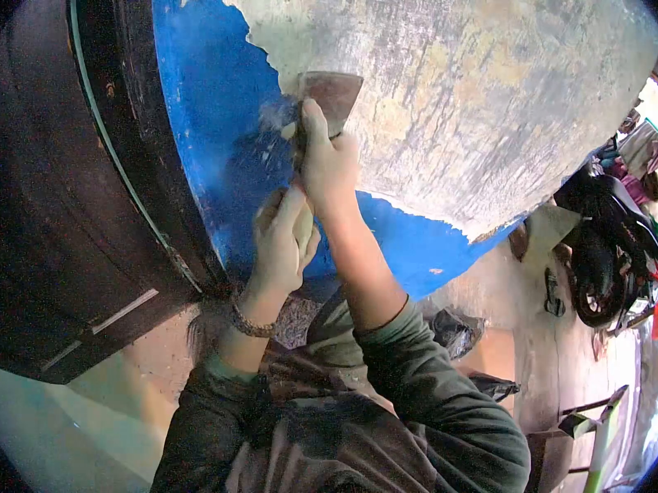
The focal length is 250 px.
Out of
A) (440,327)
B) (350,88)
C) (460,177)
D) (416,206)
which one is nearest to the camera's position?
(350,88)

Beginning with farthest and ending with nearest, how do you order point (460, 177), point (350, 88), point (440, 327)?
1. point (440, 327)
2. point (460, 177)
3. point (350, 88)

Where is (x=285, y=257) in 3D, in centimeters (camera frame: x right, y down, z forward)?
(-4.3, 1.1, 25.2)

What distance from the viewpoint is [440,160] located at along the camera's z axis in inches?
11.71

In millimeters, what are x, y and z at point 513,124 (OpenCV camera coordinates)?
(222, -144, 218)

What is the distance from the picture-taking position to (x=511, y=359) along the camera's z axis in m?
0.872

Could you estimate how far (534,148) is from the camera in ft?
0.765

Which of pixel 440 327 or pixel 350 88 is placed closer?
pixel 350 88

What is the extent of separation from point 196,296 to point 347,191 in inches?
26.28

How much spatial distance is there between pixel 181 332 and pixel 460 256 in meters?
0.831

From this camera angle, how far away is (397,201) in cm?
37.9

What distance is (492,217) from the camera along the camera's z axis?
0.360m

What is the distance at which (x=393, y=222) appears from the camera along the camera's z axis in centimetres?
42.1

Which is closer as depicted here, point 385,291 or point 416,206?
point 385,291

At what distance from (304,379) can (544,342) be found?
133.8 cm

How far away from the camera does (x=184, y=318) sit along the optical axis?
27.78 inches

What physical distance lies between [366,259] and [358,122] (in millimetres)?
161

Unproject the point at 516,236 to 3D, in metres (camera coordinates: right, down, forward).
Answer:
(0.994, -0.046, 1.080)

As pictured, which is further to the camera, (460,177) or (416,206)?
(416,206)

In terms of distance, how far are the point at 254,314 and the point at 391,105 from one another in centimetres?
27.3

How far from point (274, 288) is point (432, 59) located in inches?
11.40

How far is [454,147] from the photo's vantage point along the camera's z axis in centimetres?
27.3

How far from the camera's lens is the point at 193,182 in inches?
15.33
